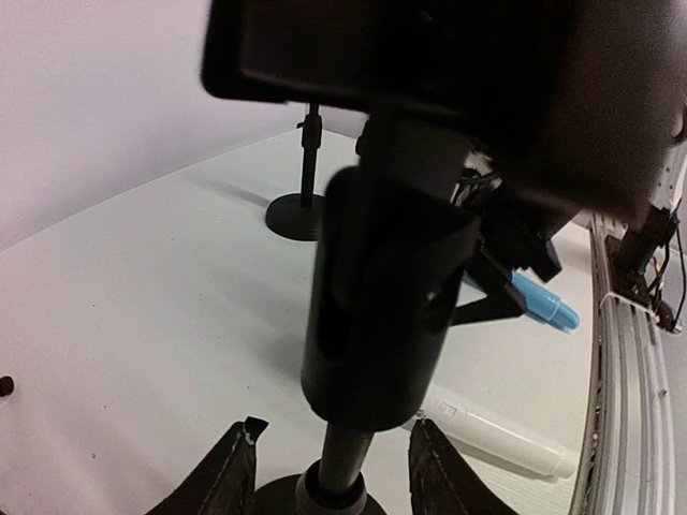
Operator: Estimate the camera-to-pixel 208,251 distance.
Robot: 17.0 inches
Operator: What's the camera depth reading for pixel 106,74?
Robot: 17.6 inches
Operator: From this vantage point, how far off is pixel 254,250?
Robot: 17.5 inches
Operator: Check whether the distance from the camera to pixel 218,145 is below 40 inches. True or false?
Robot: True
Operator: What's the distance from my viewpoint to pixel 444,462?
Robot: 2.7 inches
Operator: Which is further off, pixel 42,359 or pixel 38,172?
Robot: Pixel 38,172
